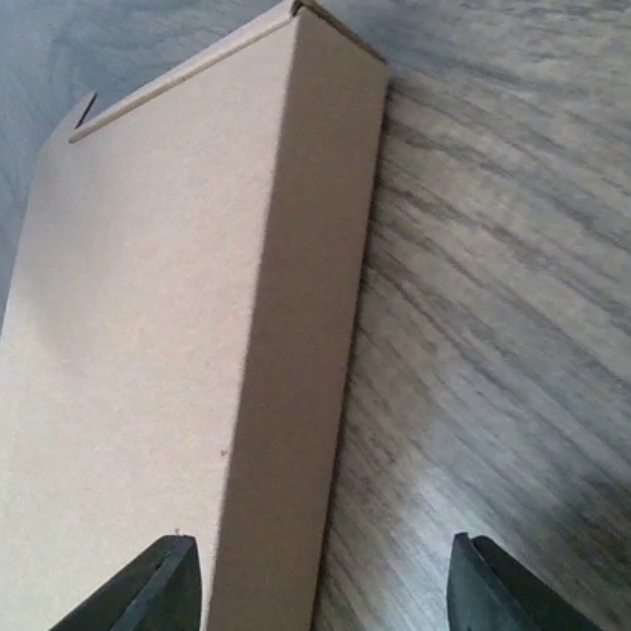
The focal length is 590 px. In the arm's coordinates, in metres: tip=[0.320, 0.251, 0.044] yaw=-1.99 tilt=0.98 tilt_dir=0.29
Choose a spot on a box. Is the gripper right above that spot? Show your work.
Box: at (173, 366)
Going straight down, the gripper lands at: (439, 559)
Offset right in the picture ≈ -0.050 m
Offset up in the picture ≈ 0.042 m
Picture right, in the arm's axes = (cos(yaw), sin(yaw)) = (cos(-1.99), sin(-1.99)) = (-0.407, -0.913)
Picture up, in the arm's axes = (-sin(yaw), cos(yaw)) = (0.913, -0.407)
Move = offset right × picture right + offset up × picture up = -0.050 × (-0.407, -0.913) + 0.042 × (0.913, -0.407) = (0.059, 0.029) m
New position = tip + move = (0.320, 0.251) + (0.059, 0.029) = (0.379, 0.280) m
Distance to move = √(0.059² + 0.029²) = 0.066 m
Lined up (within 0.02 m)? 0.066 ≥ 0.02, so no
